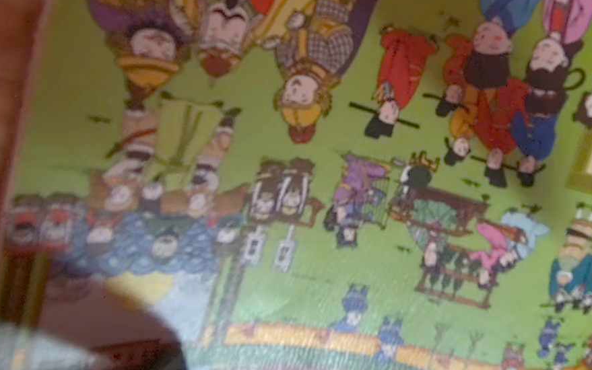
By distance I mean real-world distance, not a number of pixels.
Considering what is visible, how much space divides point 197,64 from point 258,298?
0.162 feet

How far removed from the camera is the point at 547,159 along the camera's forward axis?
11.3cm

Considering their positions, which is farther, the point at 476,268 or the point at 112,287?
the point at 476,268

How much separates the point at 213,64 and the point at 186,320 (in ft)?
0.163

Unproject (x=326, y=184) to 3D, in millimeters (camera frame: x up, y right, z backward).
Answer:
(0, 8, -102)

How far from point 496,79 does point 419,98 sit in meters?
0.022

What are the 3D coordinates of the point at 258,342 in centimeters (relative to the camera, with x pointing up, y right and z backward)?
(-3.2, -0.7, -11.2)

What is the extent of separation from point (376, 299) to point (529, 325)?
0.167 feet

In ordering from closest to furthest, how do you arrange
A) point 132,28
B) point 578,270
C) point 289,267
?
point 132,28, point 289,267, point 578,270

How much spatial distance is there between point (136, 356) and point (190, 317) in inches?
0.44

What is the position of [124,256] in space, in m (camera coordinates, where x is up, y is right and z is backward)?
(-0.011, -0.030, -0.096)

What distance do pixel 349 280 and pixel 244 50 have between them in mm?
56

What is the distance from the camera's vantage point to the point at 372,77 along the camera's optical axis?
9.6cm

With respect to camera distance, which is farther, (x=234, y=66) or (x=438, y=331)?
(x=438, y=331)

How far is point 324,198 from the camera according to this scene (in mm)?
103

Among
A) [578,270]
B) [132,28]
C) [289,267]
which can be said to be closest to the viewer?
[132,28]

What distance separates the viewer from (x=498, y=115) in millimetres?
106

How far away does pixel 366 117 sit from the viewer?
0.323ft

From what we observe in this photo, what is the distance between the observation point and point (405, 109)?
0.328 feet

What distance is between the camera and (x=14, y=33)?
0.256ft

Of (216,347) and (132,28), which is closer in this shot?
(132,28)

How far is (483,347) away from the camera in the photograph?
13.1 centimetres

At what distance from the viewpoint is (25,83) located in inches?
3.20
